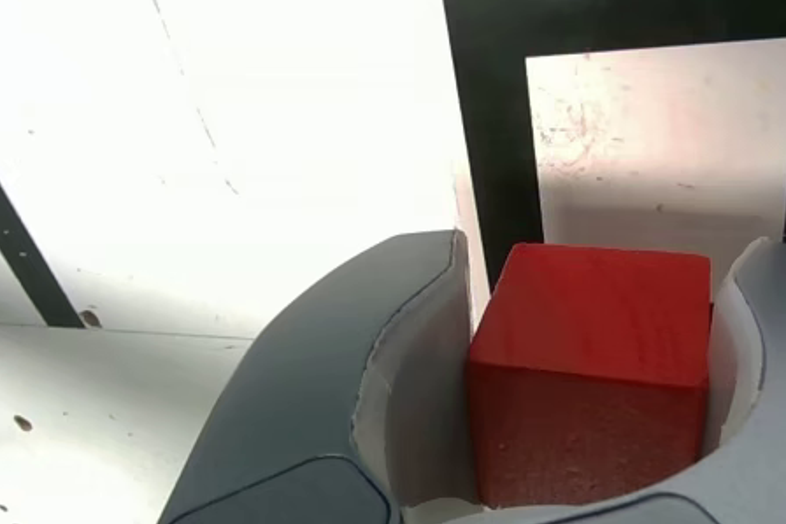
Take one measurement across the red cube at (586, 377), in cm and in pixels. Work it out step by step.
Actual size ≈ 3.8 cm
Edge pixels: (467, 373), (706, 382)
Apparent size = √((706 − 467)² + (382 − 373)²) = 239 px
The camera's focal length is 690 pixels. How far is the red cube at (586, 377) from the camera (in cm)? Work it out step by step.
Distance = focal length × actual size / apparent size = 690 × 3.8 / 239 = 11.0 cm
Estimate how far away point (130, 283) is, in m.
0.247
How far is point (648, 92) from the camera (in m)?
0.161
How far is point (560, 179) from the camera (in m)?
0.179
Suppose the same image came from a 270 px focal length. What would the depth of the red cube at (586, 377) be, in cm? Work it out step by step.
Distance = focal length × actual size / apparent size = 270 × 3.8 / 239 = 4.3 cm
